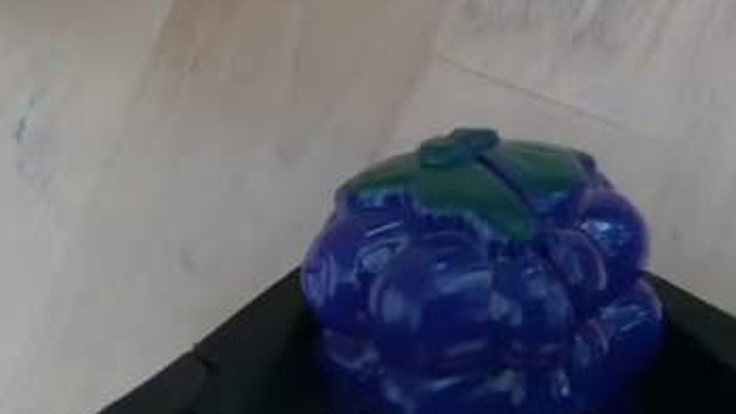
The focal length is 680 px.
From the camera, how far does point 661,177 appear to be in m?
0.113

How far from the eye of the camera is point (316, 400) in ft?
0.265

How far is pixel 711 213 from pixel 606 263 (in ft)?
0.142

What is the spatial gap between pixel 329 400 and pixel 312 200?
45 millimetres

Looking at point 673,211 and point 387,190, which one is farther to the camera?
point 673,211

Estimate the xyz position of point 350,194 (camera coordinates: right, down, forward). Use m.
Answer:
(-0.002, -0.002, 0.089)

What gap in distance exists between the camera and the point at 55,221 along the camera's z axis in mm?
130

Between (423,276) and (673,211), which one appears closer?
(423,276)

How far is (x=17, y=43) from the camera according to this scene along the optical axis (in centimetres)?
13.3

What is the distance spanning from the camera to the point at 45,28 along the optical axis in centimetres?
13.3

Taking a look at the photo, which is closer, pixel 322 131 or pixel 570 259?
pixel 570 259

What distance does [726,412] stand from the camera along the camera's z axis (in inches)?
2.73

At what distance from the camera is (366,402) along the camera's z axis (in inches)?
3.21

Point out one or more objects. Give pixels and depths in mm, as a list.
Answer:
- grapes (480,339): 76 mm

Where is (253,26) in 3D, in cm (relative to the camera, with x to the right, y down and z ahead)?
(-2.1, -3.3, 12.6)

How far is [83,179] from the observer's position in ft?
0.426

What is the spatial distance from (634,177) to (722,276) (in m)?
0.022

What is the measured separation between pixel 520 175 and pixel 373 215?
0.019 m
